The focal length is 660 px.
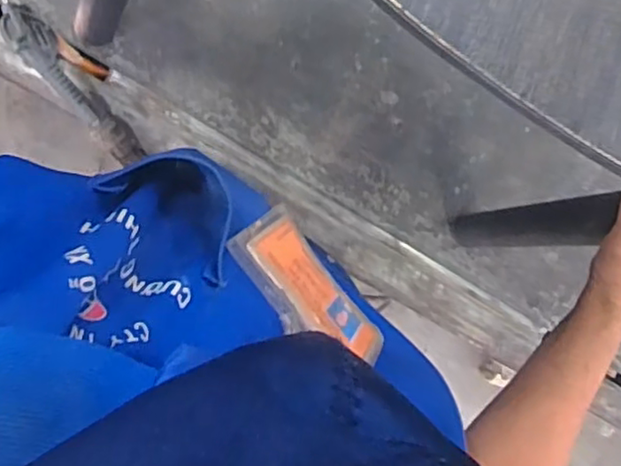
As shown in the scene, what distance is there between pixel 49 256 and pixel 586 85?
0.745 ft

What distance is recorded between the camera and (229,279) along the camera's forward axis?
1.001ft

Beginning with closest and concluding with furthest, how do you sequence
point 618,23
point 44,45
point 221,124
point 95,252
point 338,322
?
point 95,252 → point 618,23 → point 338,322 → point 44,45 → point 221,124

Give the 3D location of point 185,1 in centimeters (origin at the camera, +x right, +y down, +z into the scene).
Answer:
(-13.3, -24.6, 70.1)

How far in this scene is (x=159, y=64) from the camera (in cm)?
70.2

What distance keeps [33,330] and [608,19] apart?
10.27 inches

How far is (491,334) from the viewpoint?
81.1 cm

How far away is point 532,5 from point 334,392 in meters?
0.226

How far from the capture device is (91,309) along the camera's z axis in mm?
250

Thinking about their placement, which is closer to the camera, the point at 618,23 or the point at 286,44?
the point at 618,23

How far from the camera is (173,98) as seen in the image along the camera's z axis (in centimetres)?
70.9

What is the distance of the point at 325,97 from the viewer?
2.415 feet

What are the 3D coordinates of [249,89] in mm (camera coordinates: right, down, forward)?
(-67, -158, 725)

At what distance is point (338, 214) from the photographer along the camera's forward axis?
754mm

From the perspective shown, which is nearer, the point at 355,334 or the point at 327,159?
the point at 355,334

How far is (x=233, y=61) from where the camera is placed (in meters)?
0.718

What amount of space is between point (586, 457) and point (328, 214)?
1268 millimetres

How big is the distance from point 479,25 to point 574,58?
0.045 meters

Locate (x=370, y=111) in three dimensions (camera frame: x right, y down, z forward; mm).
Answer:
(68, -138, 747)

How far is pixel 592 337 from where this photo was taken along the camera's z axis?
0.461 m

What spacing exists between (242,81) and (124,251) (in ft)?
1.596

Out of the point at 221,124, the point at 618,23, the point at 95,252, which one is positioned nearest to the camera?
the point at 95,252

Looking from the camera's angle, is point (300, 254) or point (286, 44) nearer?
point (300, 254)
